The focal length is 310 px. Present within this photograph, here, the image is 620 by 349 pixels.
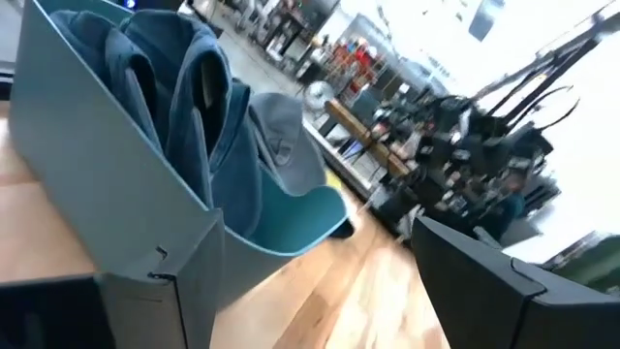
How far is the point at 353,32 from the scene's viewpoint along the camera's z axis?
4.765 metres

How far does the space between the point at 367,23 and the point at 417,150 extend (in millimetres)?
4728

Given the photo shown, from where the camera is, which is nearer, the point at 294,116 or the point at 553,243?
the point at 294,116

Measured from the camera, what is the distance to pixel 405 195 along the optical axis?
2.438 ft

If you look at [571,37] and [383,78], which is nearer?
[571,37]

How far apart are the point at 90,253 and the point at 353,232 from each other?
15.81 inches

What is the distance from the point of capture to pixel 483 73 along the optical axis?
4418mm

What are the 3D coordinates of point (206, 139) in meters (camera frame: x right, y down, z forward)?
(-0.068, -0.025, 0.203)

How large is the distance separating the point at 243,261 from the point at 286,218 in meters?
0.152

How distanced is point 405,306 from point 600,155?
508.4cm

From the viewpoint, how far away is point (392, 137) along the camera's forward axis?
6.132ft

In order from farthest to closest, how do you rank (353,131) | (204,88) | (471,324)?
(353,131) > (204,88) > (471,324)

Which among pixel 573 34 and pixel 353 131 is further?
pixel 573 34

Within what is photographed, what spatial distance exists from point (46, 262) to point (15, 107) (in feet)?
0.419

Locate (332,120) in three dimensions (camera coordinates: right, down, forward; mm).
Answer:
(126, -346, 1923)

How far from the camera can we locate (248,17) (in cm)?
493.2

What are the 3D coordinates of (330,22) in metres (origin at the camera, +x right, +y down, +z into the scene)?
(0.287, -2.370, 4.794)

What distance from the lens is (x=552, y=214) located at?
4.389m

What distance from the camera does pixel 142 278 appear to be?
61mm

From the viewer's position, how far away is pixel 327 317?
0.364 meters

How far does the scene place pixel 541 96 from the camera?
167.8cm

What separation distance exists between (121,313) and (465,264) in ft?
0.235

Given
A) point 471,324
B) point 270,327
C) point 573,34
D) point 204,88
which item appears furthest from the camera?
point 573,34
